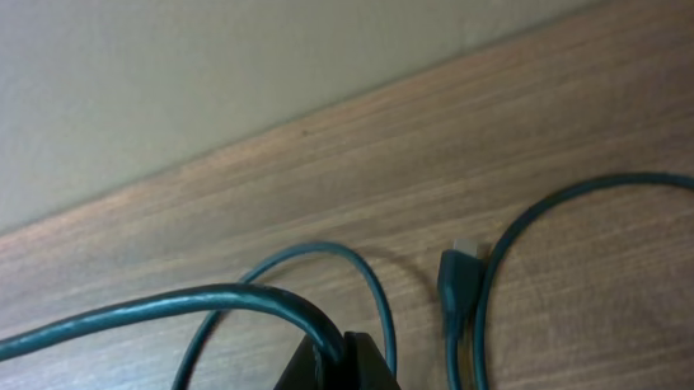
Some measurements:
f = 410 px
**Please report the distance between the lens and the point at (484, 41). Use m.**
0.307 m

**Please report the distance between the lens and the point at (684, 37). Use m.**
0.267 m

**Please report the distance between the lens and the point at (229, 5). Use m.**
0.249 m

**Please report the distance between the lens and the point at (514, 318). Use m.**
0.204 m

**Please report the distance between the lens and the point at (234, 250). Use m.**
0.275 m

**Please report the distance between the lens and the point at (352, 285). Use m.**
0.238 m

